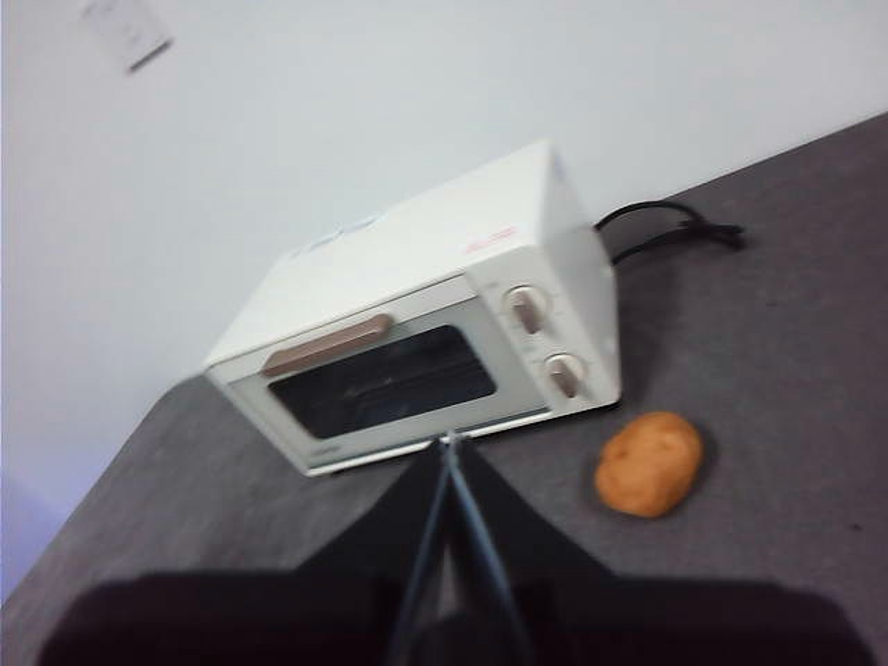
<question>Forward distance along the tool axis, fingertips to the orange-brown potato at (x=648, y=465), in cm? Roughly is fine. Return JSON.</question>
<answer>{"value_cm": 28}</answer>
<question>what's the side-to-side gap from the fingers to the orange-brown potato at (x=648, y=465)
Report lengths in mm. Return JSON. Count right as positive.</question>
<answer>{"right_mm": 142}</answer>
